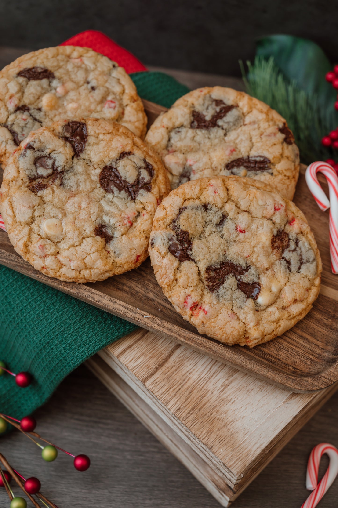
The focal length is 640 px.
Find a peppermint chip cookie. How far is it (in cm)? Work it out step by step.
Location: (234, 259)
Endpoints: (168, 197), (299, 319)
Span in pixels = √((299 − 168)² + (319 − 197)²) = 179 px
Real span ≈ 8.9 cm
Distance = focal length × real span ÷ span in pixels = 640 × 8.9 ÷ 179 = 31.8 cm
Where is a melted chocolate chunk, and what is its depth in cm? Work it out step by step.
Location: (234, 270)
Endpoints: (205, 270), (260, 288)
Span in pixels = √((260 − 205)² + (288 − 270)²) = 58 px
Real span ≈ 2.8 cm
Distance = focal length × real span ÷ span in pixels = 640 × 2.8 ÷ 58 = 30.9 cm
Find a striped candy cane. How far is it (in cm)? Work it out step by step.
Location: (326, 202)
Endpoints: (319, 161), (337, 273)
Span in pixels = √((337 − 319)² + (273 − 161)²) = 113 px
Real span ≈ 6.3 cm
Distance = focal length × real span ÷ span in pixels = 640 × 6.3 ÷ 113 = 35.7 cm
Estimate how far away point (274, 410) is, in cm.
31.5
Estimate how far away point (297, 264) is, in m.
0.326
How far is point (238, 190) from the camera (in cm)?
32.2
